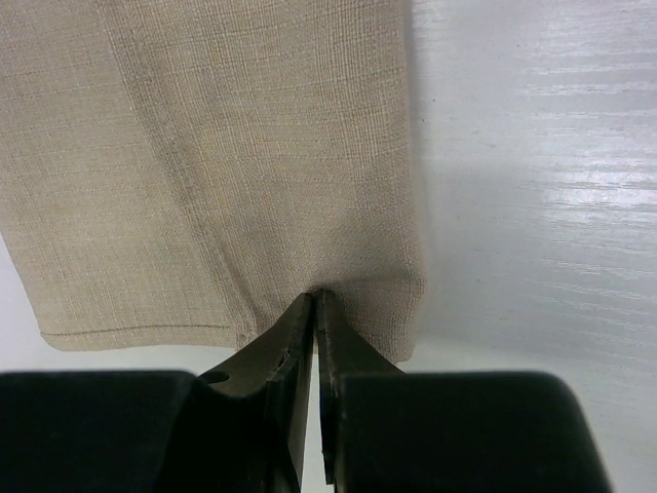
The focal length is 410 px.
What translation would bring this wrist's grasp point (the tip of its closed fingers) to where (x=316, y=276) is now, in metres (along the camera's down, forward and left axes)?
(-0.010, -0.007, 0.000)

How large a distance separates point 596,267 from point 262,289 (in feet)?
0.361

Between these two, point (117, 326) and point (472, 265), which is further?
point (117, 326)

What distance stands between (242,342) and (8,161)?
0.117 meters

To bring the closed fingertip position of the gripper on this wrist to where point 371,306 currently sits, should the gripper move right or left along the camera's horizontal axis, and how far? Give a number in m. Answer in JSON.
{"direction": "right", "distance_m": 0.019}

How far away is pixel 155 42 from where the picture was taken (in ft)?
0.406

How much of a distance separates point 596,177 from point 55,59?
0.568 ft

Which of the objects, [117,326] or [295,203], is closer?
[295,203]

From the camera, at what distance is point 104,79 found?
135 mm

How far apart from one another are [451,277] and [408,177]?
3.7 centimetres

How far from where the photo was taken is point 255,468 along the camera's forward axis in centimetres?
5.3

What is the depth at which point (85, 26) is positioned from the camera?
0.421 ft

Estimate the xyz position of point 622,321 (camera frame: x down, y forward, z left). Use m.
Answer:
(0.022, 0.123, -0.089)

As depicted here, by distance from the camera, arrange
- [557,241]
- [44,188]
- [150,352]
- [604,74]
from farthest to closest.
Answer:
[150,352] > [44,188] > [557,241] > [604,74]

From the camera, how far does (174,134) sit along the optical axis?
0.444ft

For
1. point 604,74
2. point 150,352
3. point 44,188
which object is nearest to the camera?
point 604,74

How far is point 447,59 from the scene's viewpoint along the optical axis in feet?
0.348

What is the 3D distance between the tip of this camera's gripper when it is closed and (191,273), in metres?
0.051

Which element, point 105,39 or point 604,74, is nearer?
point 604,74

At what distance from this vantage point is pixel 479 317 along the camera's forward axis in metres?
0.136

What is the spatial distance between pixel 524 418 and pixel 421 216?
9.9 cm

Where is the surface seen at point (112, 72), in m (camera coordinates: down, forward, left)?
(-0.058, 0.133, 0.072)

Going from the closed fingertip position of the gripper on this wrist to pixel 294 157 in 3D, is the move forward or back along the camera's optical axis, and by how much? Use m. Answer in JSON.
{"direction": "back", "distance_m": 0.022}

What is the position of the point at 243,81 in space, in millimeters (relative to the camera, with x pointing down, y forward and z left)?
(-51, 122, 26)

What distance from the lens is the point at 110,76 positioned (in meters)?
0.133

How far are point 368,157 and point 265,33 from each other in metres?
0.045

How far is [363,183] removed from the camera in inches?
4.80
